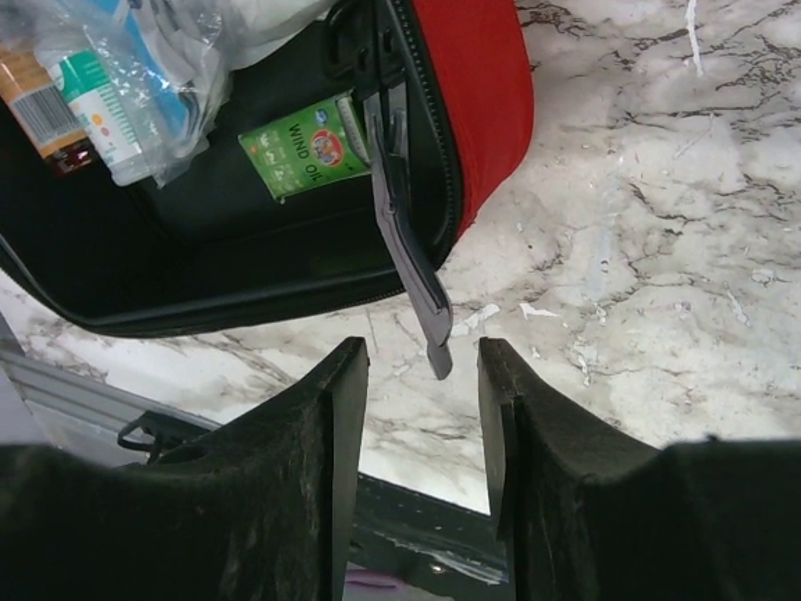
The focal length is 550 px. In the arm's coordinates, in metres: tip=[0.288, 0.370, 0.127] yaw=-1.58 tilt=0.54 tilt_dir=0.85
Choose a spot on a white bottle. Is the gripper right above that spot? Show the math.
White bottle: at (66, 56)
Spot straight below the gripper: (436, 329)
Offset right in the picture ~ -0.185 m
Offset up in the picture ~ 0.057 m
Picture right, in the arm's axes = (cos(yaw), sin(yaw)) = (cos(-1.58), sin(-1.58)) = (-0.009, -1.000)
Picture up, in the arm's axes = (-sin(yaw), cos(yaw)) = (1.000, -0.009)
Move = offset right * picture right + offset up * picture up = -0.185 * (-0.009, -1.000) + 0.057 * (1.000, -0.009) = (0.059, 0.184) m
New position = tip + move = (0.288, 0.370) + (0.059, 0.184) = (0.347, 0.554) m
Distance to move = sqrt(0.059**2 + 0.184**2) = 0.193 m
Lined up (within 0.02 m)? 0.193 >= 0.02, so no
